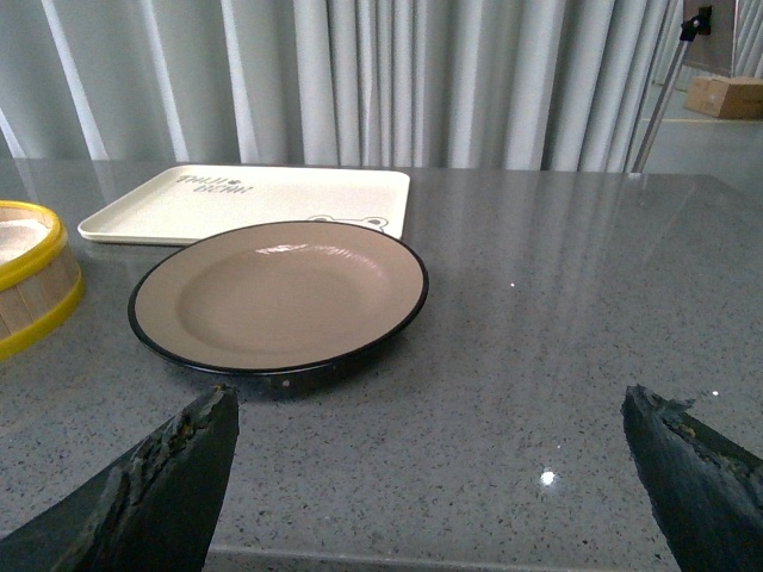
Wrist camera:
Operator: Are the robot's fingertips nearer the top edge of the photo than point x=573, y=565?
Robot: Yes.
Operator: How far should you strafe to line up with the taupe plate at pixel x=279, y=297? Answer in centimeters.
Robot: Best guess: 9.6 cm left.
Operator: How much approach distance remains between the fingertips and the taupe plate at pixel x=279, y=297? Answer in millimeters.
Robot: 271 mm along the approach axis.
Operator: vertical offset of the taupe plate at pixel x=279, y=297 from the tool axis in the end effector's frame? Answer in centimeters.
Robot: Go 13.6 cm down.
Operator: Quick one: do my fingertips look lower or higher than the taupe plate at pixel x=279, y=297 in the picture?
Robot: The fingertips are lower in the picture.
